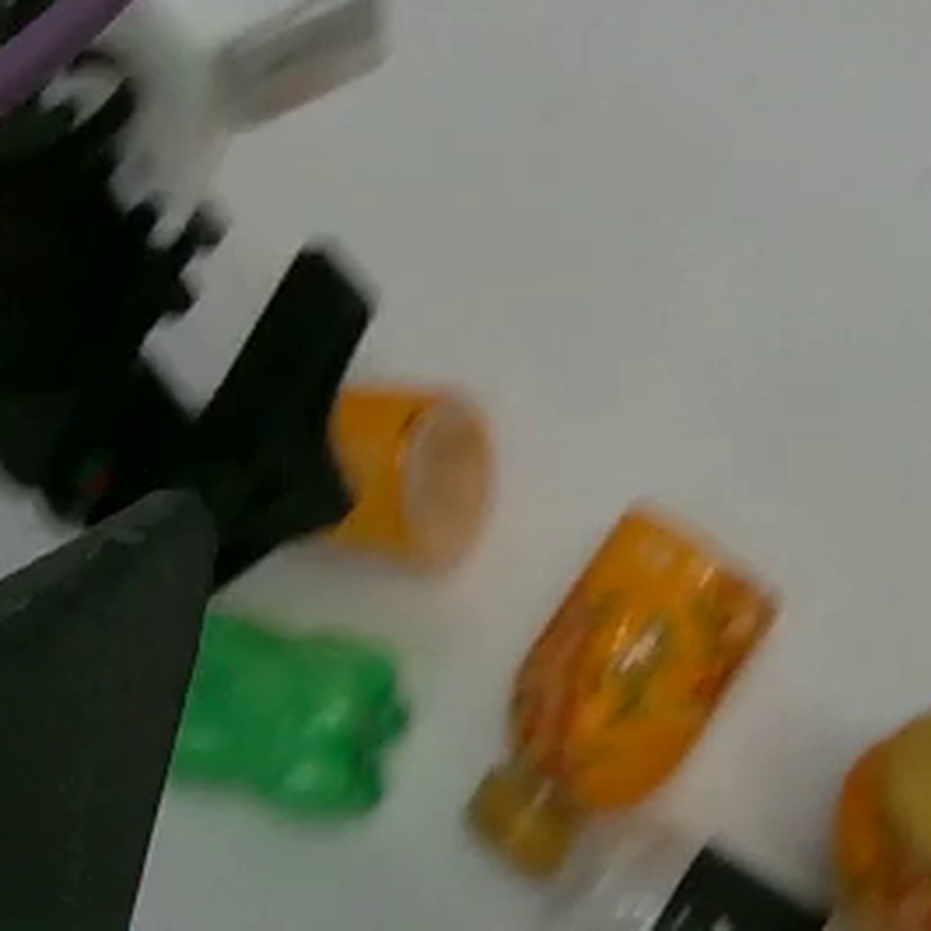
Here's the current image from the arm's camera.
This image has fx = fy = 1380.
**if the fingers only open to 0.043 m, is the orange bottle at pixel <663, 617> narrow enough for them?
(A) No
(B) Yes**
(A) No

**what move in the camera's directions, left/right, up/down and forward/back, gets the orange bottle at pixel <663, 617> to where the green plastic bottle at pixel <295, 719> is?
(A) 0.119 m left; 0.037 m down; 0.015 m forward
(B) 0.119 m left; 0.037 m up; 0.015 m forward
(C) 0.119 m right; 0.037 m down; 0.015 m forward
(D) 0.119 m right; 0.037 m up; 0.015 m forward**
(A) 0.119 m left; 0.037 m down; 0.015 m forward

